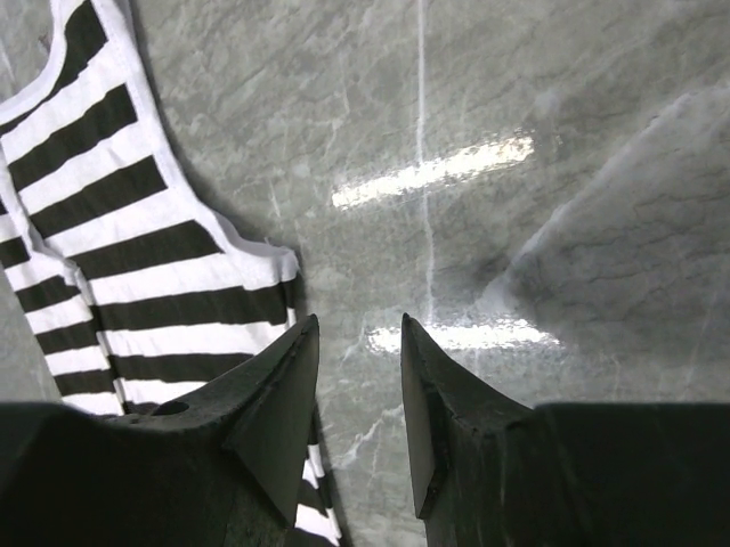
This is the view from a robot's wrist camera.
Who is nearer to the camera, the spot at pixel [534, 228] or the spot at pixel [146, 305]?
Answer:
the spot at pixel [534, 228]
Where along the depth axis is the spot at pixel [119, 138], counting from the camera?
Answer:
approx. 0.243 meters
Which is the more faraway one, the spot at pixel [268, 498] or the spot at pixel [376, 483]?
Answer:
the spot at pixel [376, 483]
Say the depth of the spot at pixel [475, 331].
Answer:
approx. 0.169 meters
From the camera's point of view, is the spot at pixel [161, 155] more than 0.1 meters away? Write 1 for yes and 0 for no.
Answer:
1
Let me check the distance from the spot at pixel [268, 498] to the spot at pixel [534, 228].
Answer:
approx. 0.111 meters
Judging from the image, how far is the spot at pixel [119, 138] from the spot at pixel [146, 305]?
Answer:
approx. 0.101 meters
